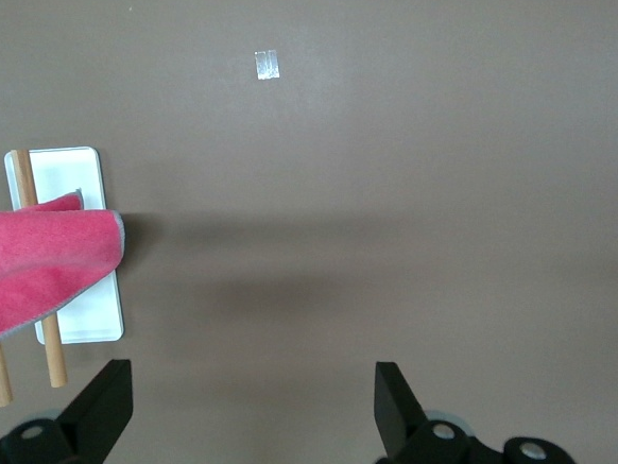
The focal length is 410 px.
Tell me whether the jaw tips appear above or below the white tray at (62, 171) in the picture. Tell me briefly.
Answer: The jaw tips appear below the white tray at (62, 171) in the picture.
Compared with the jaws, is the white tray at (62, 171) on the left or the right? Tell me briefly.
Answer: The answer is left.
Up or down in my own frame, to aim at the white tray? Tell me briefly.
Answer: Up from the camera's view.
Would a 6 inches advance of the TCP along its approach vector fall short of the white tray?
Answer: Yes
